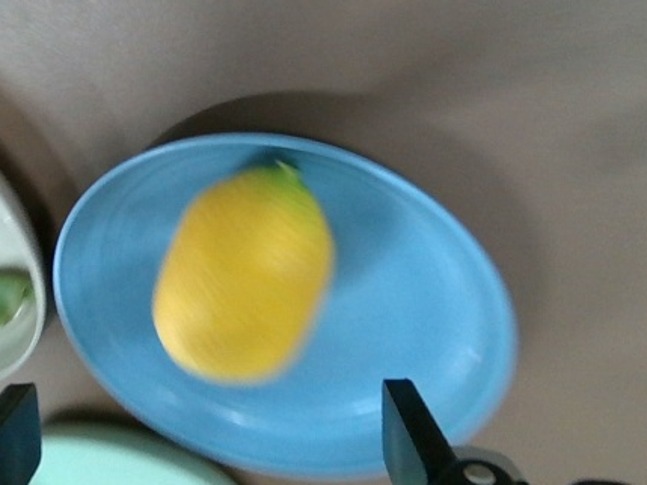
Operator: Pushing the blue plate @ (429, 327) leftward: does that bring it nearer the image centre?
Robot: Yes
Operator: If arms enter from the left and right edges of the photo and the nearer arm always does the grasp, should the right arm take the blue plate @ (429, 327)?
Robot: Yes
